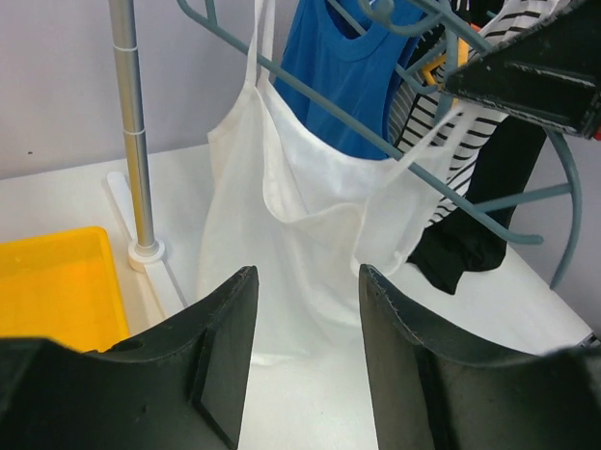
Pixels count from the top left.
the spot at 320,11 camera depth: 19 inches
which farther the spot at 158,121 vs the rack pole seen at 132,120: the spot at 158,121
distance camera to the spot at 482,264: 29 inches
